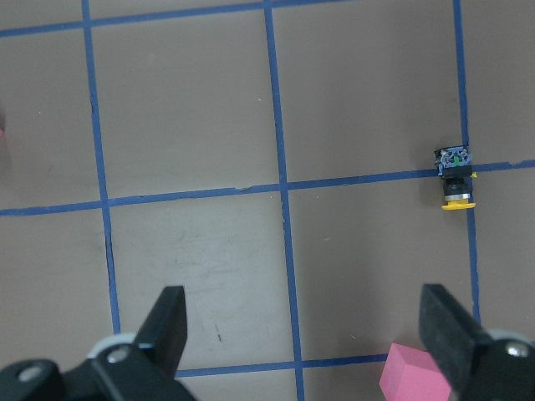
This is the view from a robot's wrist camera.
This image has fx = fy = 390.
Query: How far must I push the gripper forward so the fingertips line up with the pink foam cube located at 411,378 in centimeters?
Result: 26.2
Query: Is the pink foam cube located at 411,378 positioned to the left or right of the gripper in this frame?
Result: right
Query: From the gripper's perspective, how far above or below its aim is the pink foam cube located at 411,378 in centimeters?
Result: down by 23.0
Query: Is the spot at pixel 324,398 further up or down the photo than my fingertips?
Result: down
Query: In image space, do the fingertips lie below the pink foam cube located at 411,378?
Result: no
